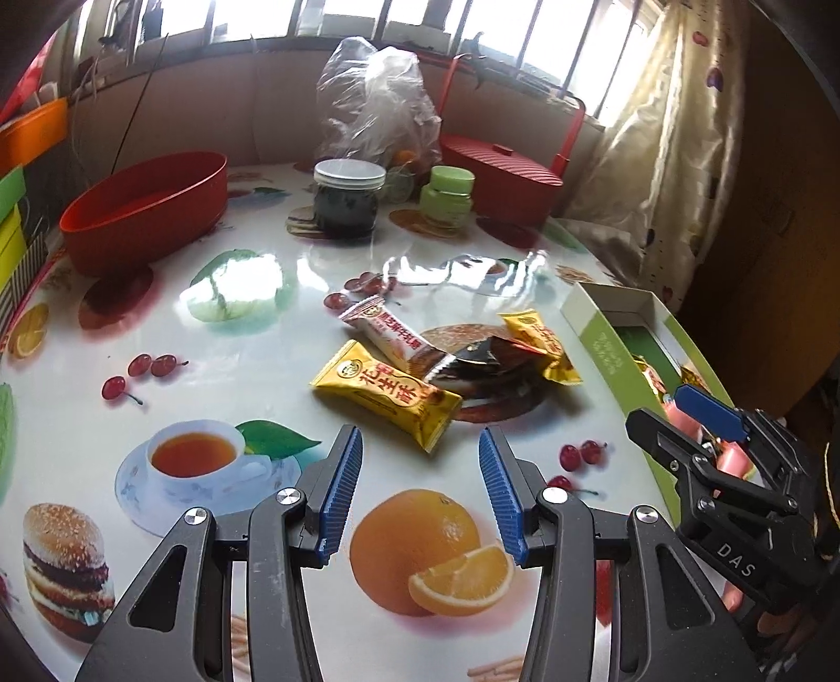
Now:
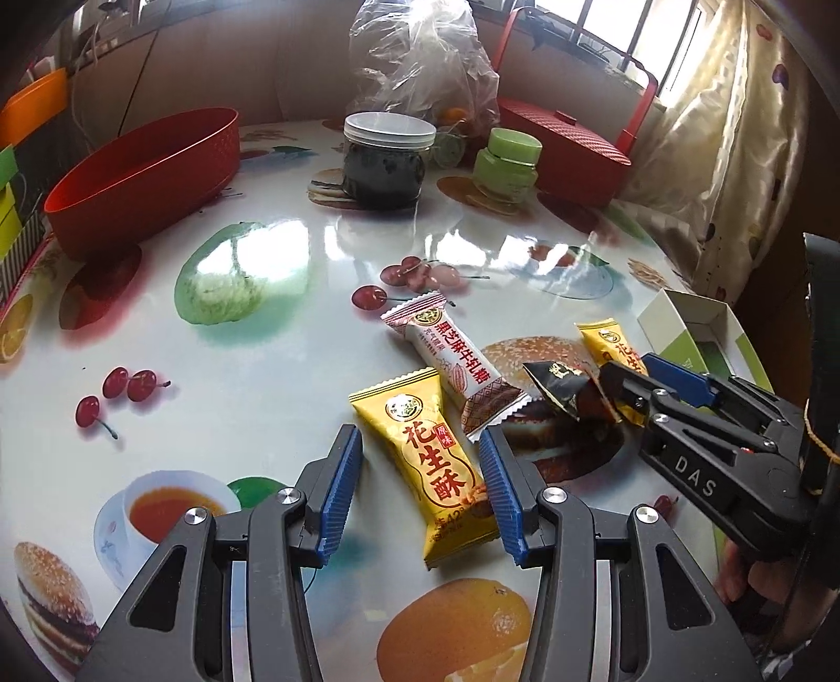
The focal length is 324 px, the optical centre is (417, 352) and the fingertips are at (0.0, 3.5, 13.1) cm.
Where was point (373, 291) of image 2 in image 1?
[339, 297]
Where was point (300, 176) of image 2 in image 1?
[278, 212]
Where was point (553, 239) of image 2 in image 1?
[485, 254]
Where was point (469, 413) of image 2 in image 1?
[410, 371]
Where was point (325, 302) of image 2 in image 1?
[302, 305]
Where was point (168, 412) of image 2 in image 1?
[187, 383]
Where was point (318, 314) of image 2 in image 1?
[297, 313]
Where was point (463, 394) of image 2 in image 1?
[403, 358]
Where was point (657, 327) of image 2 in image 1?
[575, 313]
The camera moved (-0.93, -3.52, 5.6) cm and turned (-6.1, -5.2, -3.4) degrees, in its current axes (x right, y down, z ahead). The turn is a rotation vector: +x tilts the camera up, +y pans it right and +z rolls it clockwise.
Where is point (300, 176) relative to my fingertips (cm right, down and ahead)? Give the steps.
Match in image 1: (278, 212)
Lens distortion: too large to triangulate
Depth by eye ≈ 24.0 cm
Right of the camera ≈ -10.2 cm
Down from the camera ≈ -15.5 cm
Offset = (right, down, depth) - fingertips = (-10.2, -15.5, 24.0) - (0.0, 3.5, 13.1) = (-10.2, -19.0, 10.9) cm
Between the fingers? no
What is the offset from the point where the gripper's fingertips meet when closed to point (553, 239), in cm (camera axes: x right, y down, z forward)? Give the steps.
Match in image 1: (485, 254)
Lens distortion: too large to triangulate
Depth by eye ≈ 25.2 cm
Right of the camera ≈ 11.9 cm
Down from the camera ≈ -9.9 cm
Offset = (right, down, depth) - fingertips = (11.9, -9.9, 25.2) - (0.0, 3.5, 13.1) = (11.9, -13.4, 12.1) cm
Between the fingers? no
